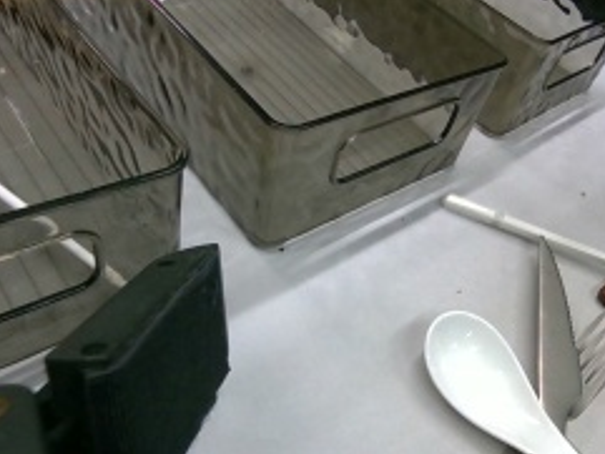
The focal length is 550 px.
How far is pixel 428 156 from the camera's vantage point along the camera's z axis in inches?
11.98

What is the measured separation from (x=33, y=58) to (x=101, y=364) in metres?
0.289

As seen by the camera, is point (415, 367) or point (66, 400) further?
point (415, 367)

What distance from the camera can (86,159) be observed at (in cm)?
28.8

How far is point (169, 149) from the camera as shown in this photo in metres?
0.204

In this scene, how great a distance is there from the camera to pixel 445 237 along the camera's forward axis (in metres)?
0.296

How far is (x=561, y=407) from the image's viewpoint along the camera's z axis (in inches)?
8.84

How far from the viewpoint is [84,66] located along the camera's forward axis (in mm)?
247

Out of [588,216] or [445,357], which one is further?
[588,216]

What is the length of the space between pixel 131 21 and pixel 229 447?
8.20 inches

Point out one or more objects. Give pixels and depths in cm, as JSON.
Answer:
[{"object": "white ceramic spoon", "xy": [490, 380], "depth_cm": 22.5}, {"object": "metal knife", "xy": [553, 337], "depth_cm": 24.7}]

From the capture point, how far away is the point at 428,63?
1.082ft

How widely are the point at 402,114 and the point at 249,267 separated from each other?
0.334ft

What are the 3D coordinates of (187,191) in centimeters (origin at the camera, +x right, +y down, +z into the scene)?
(-5.7, -1.8, 28.8)

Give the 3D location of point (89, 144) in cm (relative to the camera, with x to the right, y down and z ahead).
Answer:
(-10.2, -4.0, 28.5)

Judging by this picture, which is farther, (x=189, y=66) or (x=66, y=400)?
(x=189, y=66)

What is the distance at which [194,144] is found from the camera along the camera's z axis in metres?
0.281

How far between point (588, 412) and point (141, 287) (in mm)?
230
